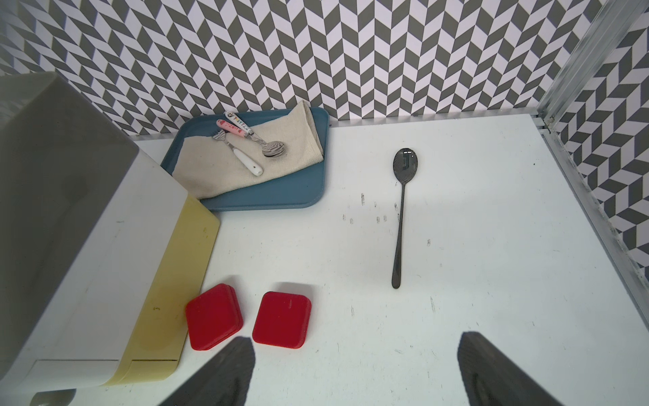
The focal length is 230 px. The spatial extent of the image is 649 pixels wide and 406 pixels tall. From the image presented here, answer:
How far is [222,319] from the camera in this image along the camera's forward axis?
276mm

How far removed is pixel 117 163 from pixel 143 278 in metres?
0.109

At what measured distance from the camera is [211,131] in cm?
46.4

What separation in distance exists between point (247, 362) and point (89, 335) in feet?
0.669

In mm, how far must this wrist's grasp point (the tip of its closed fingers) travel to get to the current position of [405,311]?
210

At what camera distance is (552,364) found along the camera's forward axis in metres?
0.243

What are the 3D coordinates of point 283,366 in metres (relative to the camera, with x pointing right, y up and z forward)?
(-0.067, -0.168, 0.263)

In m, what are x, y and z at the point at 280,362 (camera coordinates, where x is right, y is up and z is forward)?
(-0.071, -0.165, 0.265)

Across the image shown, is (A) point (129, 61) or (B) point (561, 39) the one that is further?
(A) point (129, 61)

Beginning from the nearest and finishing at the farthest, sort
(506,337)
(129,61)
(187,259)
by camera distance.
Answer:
(506,337) < (187,259) < (129,61)

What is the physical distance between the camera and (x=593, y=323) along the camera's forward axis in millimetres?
258

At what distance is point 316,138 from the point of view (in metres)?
0.401

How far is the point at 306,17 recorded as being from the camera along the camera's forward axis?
1.100 ft

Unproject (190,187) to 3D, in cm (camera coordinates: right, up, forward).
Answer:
(-25.3, 3.8, 38.1)

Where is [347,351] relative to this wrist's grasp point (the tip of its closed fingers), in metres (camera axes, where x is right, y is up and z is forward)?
(0.003, -0.101, 0.170)

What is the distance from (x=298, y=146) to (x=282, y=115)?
0.331 ft

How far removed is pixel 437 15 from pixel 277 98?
11.48 inches

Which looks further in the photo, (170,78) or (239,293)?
(170,78)

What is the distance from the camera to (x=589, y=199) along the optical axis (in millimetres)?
368

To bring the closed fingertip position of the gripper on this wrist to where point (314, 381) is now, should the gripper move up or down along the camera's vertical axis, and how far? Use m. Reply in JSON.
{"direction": "down", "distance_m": 0.126}

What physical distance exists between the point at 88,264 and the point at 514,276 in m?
0.444

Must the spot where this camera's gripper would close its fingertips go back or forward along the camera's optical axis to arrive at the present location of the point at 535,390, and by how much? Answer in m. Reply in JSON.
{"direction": "back", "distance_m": 0.032}

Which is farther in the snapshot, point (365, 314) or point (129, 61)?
point (129, 61)

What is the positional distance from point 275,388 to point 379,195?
0.901 feet

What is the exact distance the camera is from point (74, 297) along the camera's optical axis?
0.588 feet

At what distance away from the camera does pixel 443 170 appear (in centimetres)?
37.7

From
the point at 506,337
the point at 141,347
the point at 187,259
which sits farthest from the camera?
the point at 187,259
